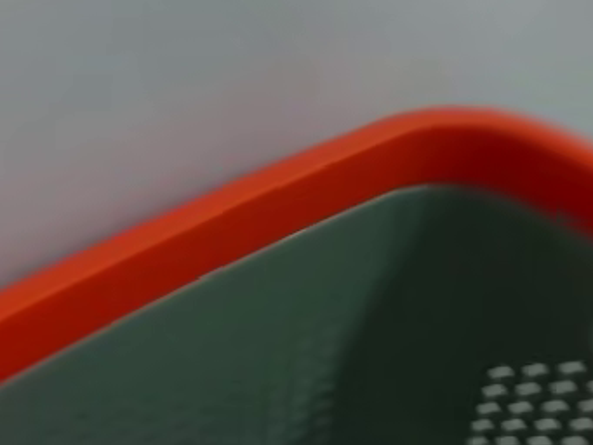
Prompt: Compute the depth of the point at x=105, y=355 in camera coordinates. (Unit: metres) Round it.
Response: I'd estimate 0.28 m.

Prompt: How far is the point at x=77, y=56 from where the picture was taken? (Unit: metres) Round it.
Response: Roughly 0.25 m from the viewpoint.

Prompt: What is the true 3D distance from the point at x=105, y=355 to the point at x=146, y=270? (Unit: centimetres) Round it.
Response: I get 3 cm.

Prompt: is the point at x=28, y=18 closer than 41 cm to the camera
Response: Yes.

